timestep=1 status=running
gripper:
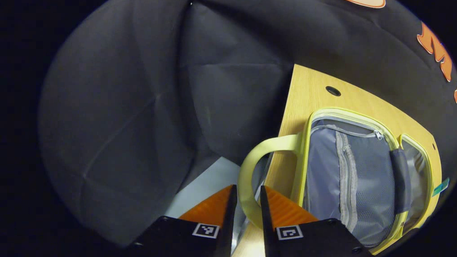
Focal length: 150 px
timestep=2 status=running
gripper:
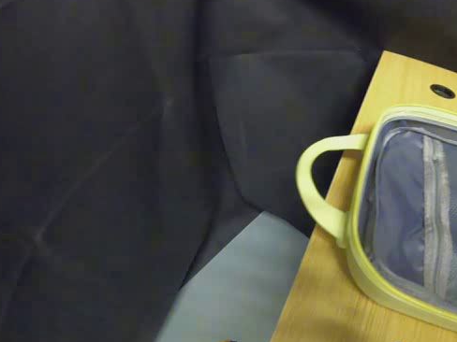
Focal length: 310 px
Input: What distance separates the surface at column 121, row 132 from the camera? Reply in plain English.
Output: 58.6 centimeters or so.
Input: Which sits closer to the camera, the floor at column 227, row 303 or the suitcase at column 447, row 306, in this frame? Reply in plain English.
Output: the suitcase
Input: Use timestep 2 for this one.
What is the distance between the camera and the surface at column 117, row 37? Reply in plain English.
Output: 46.3 centimeters.
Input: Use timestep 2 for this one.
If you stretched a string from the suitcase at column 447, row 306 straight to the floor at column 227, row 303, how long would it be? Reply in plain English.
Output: I'd say 91.5 centimeters.
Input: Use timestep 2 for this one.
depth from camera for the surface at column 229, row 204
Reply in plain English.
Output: The depth is 105.9 centimeters.
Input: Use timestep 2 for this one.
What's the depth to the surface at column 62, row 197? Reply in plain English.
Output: 50.0 centimeters from the camera.
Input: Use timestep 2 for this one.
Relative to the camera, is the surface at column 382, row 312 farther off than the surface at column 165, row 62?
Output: No
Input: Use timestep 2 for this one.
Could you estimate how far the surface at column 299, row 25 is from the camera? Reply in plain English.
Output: Roughly 65.9 centimeters from the viewpoint.
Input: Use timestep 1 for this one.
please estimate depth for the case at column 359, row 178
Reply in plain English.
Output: 15.1 centimeters or so.
